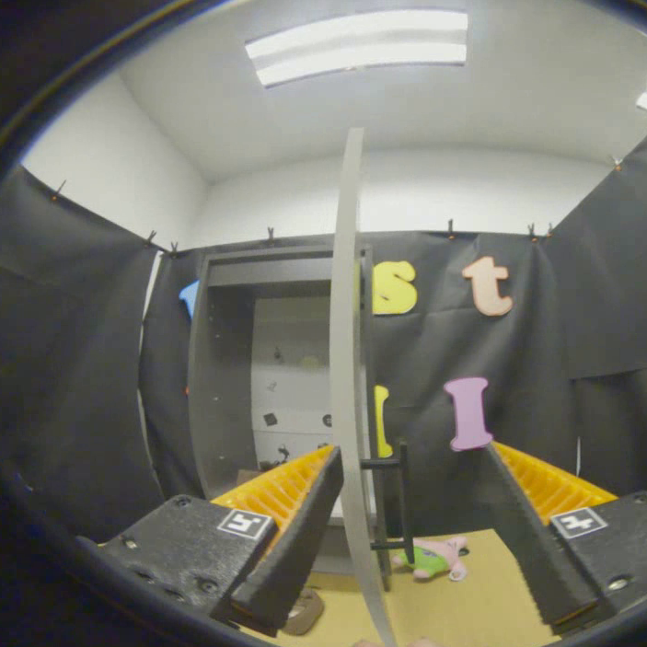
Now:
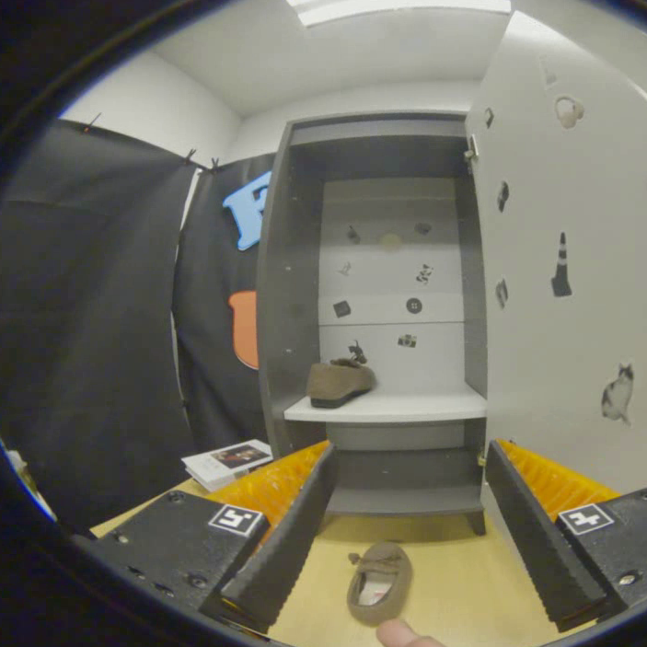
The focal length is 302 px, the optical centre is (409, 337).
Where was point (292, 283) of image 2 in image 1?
[220, 407]
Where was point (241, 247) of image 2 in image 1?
hidden
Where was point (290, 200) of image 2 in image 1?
[211, 336]
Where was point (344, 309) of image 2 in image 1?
[272, 420]
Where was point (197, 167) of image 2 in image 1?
[158, 250]
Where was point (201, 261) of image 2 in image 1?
[164, 350]
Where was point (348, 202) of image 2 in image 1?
[274, 321]
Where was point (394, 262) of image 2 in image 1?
[310, 381]
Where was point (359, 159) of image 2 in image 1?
[273, 290]
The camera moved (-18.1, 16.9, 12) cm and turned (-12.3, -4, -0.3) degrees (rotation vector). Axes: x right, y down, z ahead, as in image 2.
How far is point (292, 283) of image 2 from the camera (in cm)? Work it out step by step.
In image 1: (220, 407)
Lens distortion: too large to triangulate
Estimated depth ≈ 53.2 cm
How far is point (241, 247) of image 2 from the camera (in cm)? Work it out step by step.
In image 1: hidden, so can't triangulate
Estimated depth ≈ 95.4 cm
